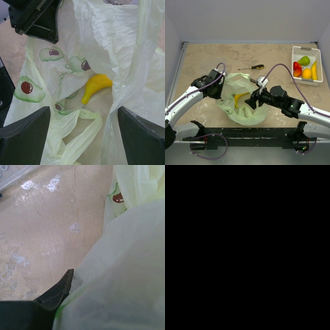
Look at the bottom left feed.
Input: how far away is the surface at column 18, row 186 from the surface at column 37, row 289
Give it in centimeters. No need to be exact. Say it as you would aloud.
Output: Eighteen centimetres.
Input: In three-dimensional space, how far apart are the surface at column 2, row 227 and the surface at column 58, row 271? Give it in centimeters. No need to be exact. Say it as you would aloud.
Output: Twelve centimetres.
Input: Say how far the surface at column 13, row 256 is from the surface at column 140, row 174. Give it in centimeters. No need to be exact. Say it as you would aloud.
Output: Twenty-three centimetres.
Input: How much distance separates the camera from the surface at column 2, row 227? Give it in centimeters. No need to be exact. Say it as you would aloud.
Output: Twenty-three centimetres.
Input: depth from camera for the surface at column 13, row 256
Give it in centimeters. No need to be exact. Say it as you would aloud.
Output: Twenty-five centimetres.
